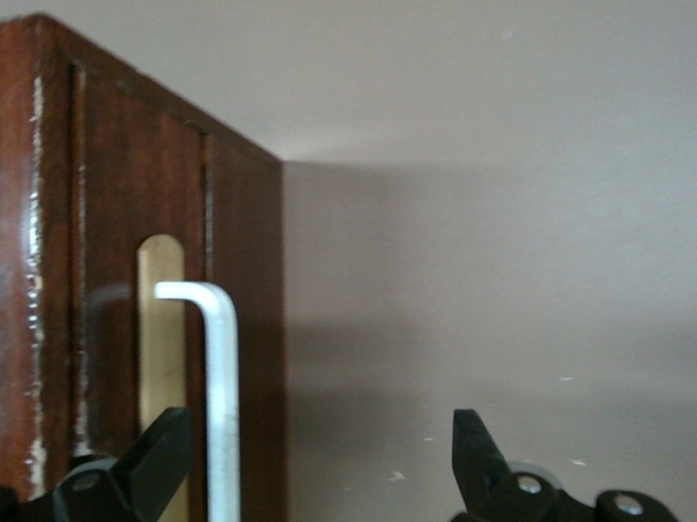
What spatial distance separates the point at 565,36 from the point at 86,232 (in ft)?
1.021

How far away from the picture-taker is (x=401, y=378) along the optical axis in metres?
0.320

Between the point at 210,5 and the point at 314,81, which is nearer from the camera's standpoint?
the point at 314,81

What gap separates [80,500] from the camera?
99mm

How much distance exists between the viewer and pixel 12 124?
0.144 meters

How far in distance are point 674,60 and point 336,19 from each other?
9.06 inches

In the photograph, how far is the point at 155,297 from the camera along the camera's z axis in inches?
7.19

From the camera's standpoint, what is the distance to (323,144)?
34.0 centimetres

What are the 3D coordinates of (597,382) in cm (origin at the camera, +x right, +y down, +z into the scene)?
(16.1, 7.9, 28.8)

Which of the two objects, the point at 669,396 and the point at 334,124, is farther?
the point at 334,124

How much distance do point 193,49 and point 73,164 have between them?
0.859ft

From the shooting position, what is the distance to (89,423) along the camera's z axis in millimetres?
155

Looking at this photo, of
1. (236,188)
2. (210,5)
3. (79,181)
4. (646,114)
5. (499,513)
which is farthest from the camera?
(210,5)

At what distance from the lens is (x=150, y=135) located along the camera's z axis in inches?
7.42

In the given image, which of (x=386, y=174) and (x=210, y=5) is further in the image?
(x=210, y=5)

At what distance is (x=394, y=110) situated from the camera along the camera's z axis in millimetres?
327

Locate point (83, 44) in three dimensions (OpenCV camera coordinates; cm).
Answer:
(-9.5, -7.8, 16.0)

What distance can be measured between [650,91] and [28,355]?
356 mm

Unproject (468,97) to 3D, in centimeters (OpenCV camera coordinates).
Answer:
(8.4, -11.5, 31.4)

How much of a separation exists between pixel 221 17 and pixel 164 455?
13.81 inches

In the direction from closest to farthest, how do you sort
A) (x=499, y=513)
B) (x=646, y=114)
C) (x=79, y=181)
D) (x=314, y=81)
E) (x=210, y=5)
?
(x=499, y=513) < (x=79, y=181) < (x=646, y=114) < (x=314, y=81) < (x=210, y=5)

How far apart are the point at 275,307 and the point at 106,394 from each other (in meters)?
0.168

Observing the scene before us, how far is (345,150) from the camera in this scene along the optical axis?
335 millimetres
